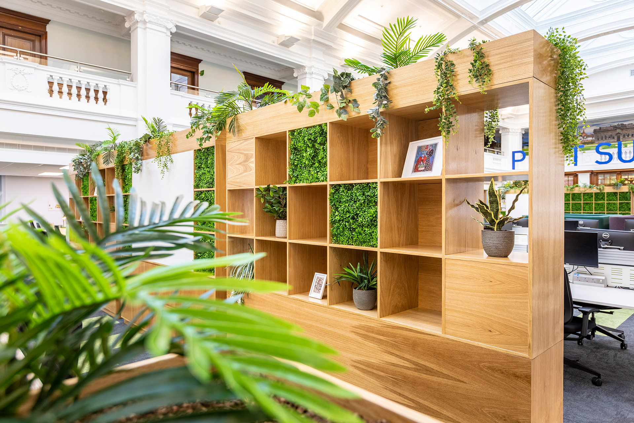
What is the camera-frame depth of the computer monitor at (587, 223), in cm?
664.1
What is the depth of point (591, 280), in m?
3.947
